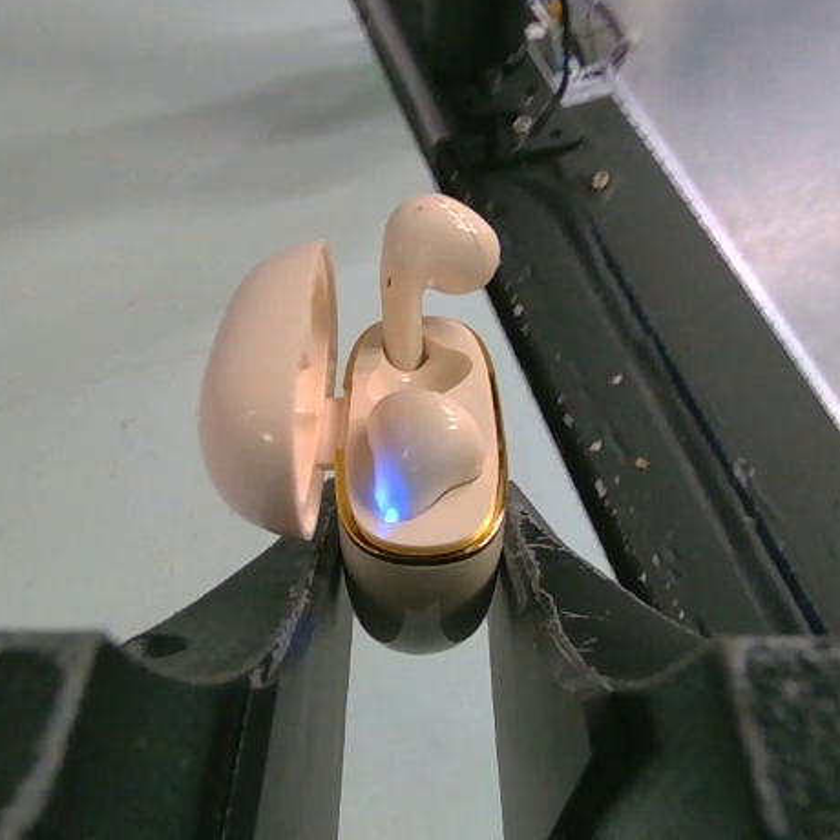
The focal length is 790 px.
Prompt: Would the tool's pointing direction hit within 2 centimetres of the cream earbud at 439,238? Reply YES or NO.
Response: NO

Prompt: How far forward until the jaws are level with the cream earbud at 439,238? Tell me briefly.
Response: The approach depth from the fingertips to the cream earbud at 439,238 is about 1.4 centimetres.

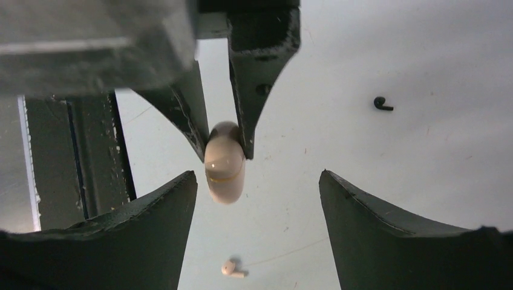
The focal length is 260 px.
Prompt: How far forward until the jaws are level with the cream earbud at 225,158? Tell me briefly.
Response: The approach depth from the fingertips to the cream earbud at 225,158 is about 0.8 centimetres.

